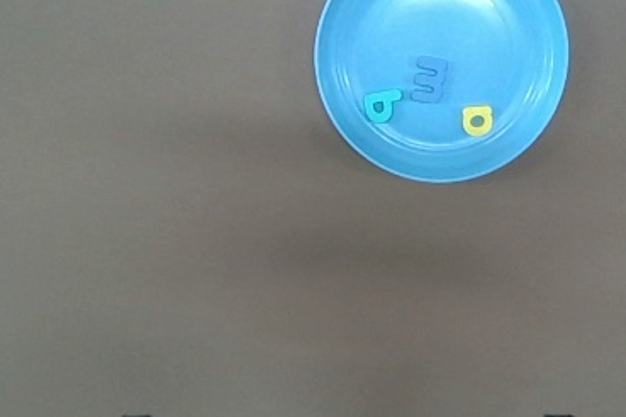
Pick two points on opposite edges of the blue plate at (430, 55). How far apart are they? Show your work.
Physical span ≈ 19.9 cm
Edges: (313, 55), (569, 55)
Span in the image = 569 − 313 = 256 px
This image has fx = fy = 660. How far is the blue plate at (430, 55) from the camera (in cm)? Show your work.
Depth = focal length × physical span / span in the image = 660 × 19.9 / 256 = 51.3 cm
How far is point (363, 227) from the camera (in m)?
0.58
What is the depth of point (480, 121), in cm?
54.2
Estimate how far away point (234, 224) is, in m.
0.58
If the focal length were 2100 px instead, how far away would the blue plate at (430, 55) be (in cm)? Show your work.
Depth = focal length × physical span / span in the image = 2100 × 19.9 / 256 = 163.2 cm
